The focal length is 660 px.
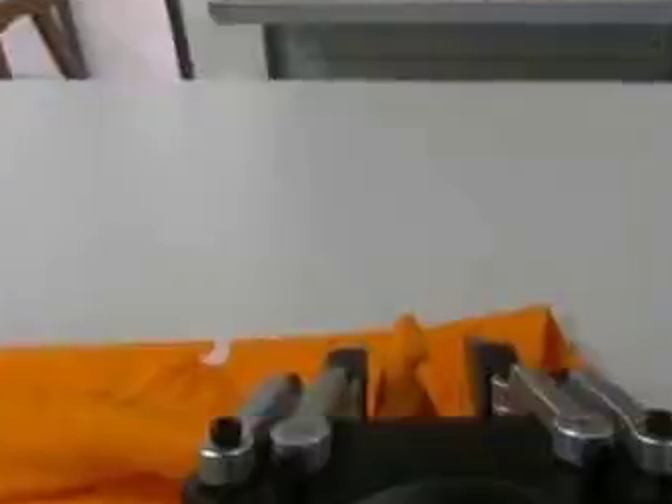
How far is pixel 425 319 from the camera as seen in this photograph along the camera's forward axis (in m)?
0.316

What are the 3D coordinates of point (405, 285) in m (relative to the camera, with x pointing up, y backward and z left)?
(-0.017, -0.339, -0.036)

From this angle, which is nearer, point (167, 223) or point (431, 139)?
point (167, 223)

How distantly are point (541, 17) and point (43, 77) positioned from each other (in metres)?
1.534

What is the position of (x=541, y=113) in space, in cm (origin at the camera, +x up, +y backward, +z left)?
(11.0, -50.6, -16.3)

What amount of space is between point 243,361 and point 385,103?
1.030ft

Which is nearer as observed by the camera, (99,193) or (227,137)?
(99,193)

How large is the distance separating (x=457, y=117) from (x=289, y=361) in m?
0.290

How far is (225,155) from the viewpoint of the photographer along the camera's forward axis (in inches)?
19.28

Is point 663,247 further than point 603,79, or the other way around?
point 603,79

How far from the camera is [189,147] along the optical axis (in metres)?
0.505

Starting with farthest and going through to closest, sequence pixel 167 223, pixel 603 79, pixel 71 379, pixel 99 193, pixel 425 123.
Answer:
pixel 603 79 → pixel 425 123 → pixel 99 193 → pixel 167 223 → pixel 71 379

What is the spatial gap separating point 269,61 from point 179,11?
472 millimetres

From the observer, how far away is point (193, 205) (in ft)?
1.410

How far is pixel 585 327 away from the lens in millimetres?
299

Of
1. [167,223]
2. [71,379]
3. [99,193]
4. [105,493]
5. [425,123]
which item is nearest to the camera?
[105,493]

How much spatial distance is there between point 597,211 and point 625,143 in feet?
0.333

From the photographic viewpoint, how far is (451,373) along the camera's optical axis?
275mm

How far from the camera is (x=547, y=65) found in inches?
54.47

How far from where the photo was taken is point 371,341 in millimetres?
296

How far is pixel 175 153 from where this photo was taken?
1.642 feet

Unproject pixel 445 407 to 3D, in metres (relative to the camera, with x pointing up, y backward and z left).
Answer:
(-0.061, -0.262, -0.044)

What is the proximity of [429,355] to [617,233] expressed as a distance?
0.494 feet
